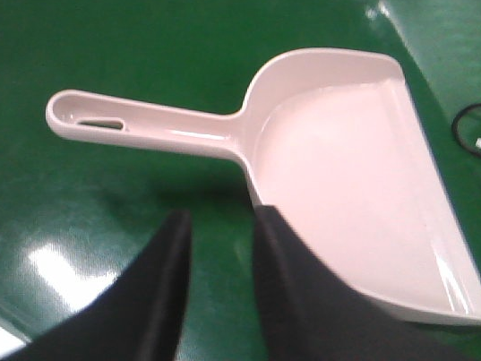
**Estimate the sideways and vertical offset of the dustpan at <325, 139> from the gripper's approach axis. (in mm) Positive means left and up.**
(-93, -75)

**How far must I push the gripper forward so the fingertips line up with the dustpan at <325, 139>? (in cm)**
24.1

